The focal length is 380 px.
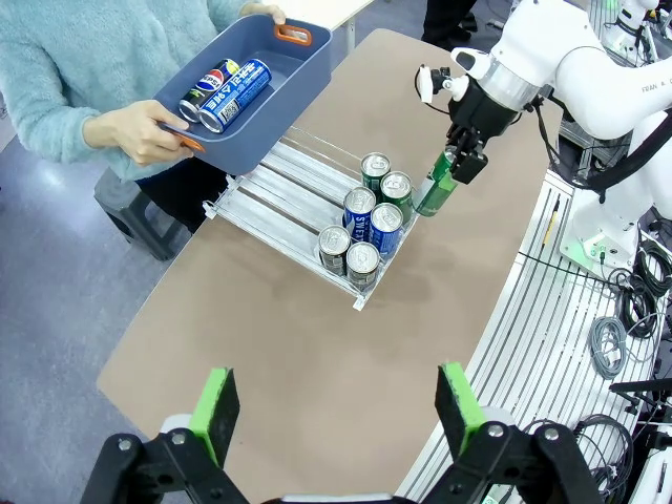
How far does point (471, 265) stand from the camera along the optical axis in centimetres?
70.9

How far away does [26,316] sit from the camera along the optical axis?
1.599 m

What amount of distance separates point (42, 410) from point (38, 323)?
0.476 m

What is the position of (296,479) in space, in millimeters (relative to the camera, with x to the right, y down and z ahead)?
(-72, 389, 575)

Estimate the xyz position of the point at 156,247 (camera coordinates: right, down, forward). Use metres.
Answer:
(-0.832, -0.036, 1.602)

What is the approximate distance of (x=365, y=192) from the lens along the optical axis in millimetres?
613

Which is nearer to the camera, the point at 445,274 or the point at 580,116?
the point at 580,116

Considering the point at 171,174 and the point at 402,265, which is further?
the point at 171,174

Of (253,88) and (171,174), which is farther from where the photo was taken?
(171,174)

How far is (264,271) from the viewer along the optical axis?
0.717 metres

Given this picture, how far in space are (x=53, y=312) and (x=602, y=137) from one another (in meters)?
2.287

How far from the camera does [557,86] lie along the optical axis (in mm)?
406

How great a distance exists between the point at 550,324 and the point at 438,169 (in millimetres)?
502

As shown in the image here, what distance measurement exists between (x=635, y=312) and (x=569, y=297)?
231mm

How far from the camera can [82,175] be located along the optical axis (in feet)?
6.344

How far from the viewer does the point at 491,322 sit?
2.634ft

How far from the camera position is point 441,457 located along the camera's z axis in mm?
699
